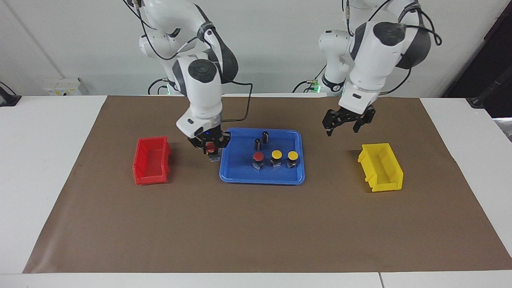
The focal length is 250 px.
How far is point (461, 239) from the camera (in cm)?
85.7
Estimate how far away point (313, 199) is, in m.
0.930
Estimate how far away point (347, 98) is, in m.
0.615
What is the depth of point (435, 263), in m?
0.810
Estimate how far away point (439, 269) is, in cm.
79.9
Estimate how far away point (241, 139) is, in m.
1.085
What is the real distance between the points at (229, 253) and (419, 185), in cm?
77.8
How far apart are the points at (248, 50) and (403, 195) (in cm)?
132.5
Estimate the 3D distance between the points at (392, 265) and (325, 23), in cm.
142.3
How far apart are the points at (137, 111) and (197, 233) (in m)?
0.672
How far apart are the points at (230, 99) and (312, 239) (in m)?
0.745
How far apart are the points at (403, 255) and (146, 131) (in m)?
1.112
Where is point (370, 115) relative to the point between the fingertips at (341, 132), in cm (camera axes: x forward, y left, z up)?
-6.3, -6.4, 4.6
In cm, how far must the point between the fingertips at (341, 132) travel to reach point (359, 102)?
20.2
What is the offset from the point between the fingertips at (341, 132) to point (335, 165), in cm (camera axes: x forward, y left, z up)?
22.2, -5.2, -12.7
